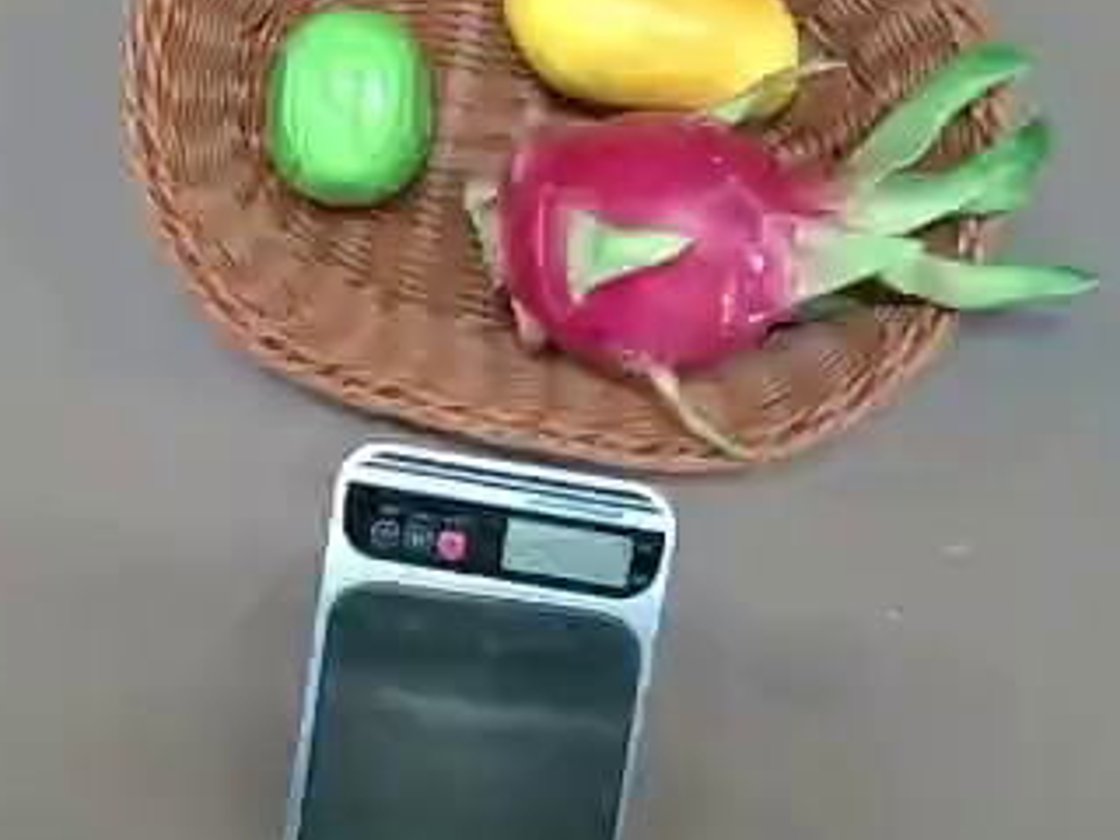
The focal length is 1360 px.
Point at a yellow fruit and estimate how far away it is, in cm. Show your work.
Pixel: (628, 26)
Endpoints: (505, 16), (795, 38)
Apparent size = sqrt((795 - 505)**2 + (38 - 16)**2) = 291 px
Actual size ~ 11.2 cm
Depth = focal length * actual size / apparent size = 1360 * 11.2 / 291 = 52.3 cm
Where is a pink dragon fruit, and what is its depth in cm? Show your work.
Pixel: (652, 243)
Endpoints: (520, 327), (1029, 174)
Apparent size = sqrt((1029 - 520)**2 + (327 - 174)**2) = 531 px
Actual size ~ 19.8 cm
Depth = focal length * actual size / apparent size = 1360 * 19.8 / 531 = 50.7 cm
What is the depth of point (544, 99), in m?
0.572
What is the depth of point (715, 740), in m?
0.616
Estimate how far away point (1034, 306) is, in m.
0.592
